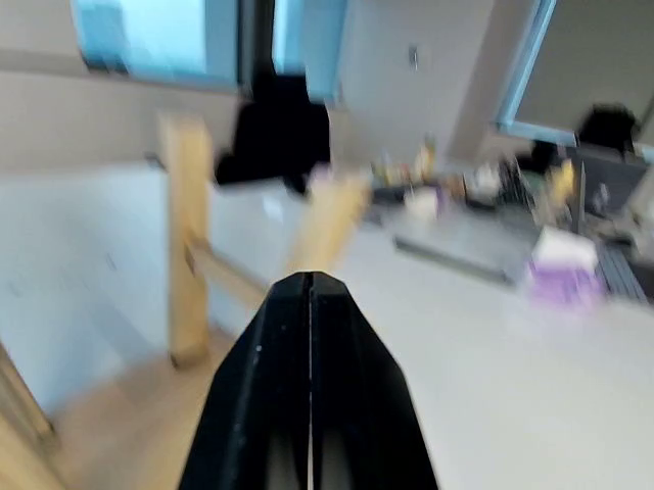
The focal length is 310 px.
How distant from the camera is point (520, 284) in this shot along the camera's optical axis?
1.934 feet

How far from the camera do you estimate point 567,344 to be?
1.514ft

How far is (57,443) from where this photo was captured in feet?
0.76

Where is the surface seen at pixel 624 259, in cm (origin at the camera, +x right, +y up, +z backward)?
(77.7, 0.7, -78.2)

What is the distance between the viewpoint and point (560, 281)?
21.27 inches

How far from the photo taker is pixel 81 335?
345mm

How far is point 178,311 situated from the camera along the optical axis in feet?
0.97

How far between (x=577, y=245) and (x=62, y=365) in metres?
0.77

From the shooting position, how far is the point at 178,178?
0.26m

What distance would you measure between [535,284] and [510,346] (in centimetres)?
18.6

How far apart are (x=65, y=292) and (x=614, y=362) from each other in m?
0.75

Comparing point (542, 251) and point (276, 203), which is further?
point (276, 203)

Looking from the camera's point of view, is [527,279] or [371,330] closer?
[371,330]

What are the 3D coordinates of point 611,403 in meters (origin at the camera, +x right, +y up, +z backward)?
(0.348, -0.167, -0.364)

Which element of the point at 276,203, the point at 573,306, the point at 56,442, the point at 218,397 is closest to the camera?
the point at 218,397

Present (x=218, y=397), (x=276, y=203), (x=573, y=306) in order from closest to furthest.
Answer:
1. (x=218, y=397)
2. (x=573, y=306)
3. (x=276, y=203)

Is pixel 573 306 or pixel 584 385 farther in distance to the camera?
pixel 573 306

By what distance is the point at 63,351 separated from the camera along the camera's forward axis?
12.69 inches

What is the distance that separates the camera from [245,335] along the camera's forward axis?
70 mm

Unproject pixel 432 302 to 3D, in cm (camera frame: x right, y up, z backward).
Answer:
(18.8, -6.6, -51.0)

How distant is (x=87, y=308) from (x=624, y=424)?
640mm

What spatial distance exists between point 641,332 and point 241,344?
0.73m

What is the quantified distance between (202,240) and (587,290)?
0.62 metres
